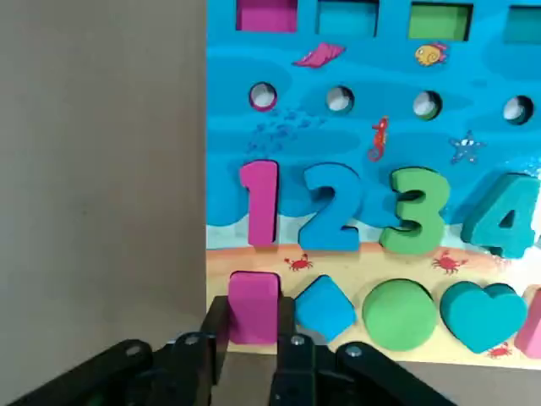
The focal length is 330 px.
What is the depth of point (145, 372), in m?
0.100
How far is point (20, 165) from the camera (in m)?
0.154
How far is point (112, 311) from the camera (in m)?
0.168
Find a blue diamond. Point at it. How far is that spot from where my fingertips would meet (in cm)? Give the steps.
Where the fingertips would meet: pixel (254, 314), depth ≈ 15.6 cm
Blue diamond: pixel (325, 307), depth ≈ 15.2 cm
Forward = object depth - fingertip depth = 15.2 - 15.6 = -0.4 cm
Right of the fingertips ≈ 3.3 cm
Down from the fingertips ≈ -0.4 cm
Straight-line distance = √(forward² + right² + down²) = √((-0.4)² + 3.3² + (-0.4)²) = 3.3 cm
